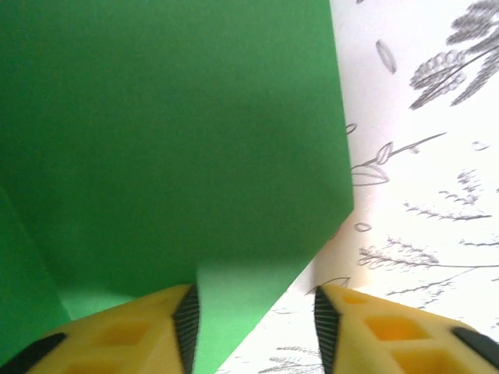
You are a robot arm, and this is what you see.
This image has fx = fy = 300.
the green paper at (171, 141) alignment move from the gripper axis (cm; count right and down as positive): -2.3, -4.7
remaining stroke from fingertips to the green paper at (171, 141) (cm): 0.9
